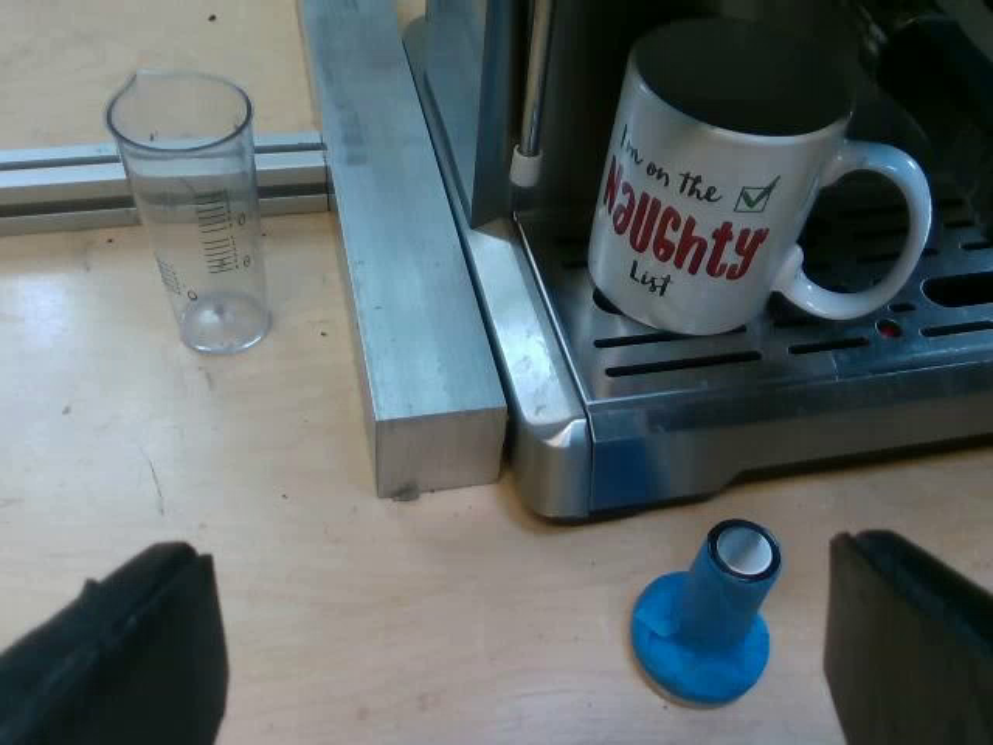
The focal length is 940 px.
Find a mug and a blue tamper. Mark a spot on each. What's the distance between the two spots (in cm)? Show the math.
Mug: at (733, 117), depth ≈ 36.0 cm
Blue tamper: at (698, 627), depth ≈ 32.8 cm
Gap across the image ≈ 18.8 cm
Depth gap = 36.0 − 32.8 = 3.2 cm
Distance = √(gap across the image² + depth gap²) = √(18.8² + 3.2²) = 19.1 cm
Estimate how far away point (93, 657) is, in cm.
8.8
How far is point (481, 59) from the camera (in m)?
0.376
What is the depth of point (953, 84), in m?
0.255
